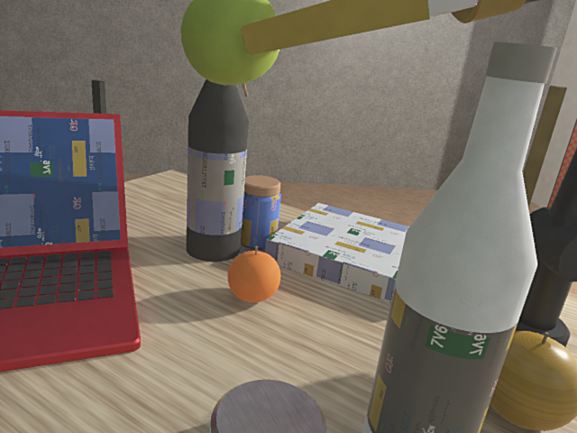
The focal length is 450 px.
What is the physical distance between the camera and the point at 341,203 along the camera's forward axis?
297.3 centimetres

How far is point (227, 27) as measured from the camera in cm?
28.6

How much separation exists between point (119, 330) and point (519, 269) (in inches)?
14.10

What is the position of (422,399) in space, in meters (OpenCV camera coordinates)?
(0.082, 0.112, 0.278)

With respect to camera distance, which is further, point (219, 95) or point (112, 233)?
point (112, 233)

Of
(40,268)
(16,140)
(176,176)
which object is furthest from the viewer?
(176,176)

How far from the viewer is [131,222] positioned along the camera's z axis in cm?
70.1

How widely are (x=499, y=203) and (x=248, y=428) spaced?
22.4 cm

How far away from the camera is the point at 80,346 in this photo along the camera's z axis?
412 millimetres

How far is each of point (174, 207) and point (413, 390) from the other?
57.6cm

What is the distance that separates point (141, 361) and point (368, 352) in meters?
0.223

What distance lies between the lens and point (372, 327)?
0.505 meters

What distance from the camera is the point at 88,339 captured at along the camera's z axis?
0.422 meters

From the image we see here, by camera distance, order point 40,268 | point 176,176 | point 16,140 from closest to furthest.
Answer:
point 40,268 < point 16,140 < point 176,176

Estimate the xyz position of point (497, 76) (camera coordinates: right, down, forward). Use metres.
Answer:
(0.107, -0.072, 0.231)

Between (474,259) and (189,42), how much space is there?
0.223 metres

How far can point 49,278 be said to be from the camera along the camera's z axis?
1.670 feet

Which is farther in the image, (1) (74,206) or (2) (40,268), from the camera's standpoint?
(1) (74,206)

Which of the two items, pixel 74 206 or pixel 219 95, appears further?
pixel 74 206

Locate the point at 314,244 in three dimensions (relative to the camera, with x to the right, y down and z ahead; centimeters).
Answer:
(3.5, 3.8, 61.0)

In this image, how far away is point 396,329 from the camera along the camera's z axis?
0.937ft

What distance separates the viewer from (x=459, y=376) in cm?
26.5

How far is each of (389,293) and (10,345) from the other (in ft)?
1.322
